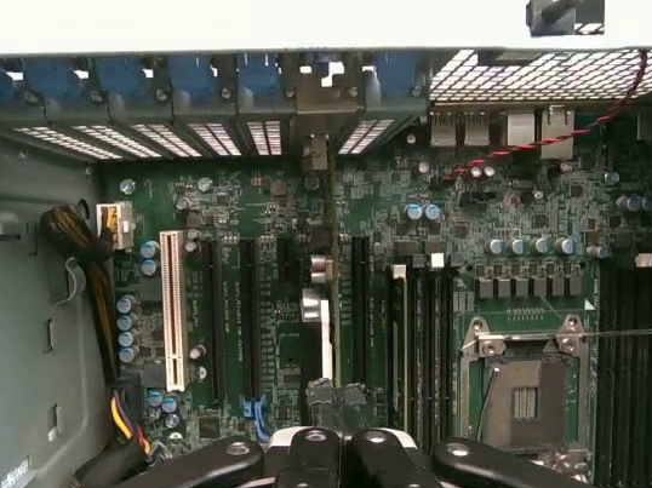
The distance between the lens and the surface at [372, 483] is 3.5in.
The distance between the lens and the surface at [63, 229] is 7.4in.
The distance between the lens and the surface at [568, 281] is 10.8in.
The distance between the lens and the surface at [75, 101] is 5.8in.
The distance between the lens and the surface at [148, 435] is 10.3in.
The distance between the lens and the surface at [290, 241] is 10.2in.
